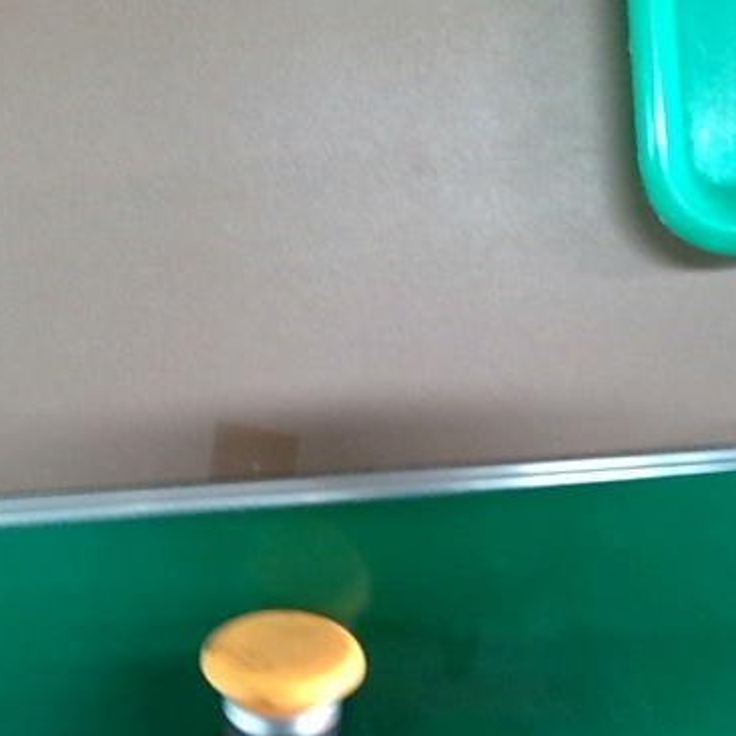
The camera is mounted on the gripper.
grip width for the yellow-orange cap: 3.8 cm
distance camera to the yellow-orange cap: 17.8 cm
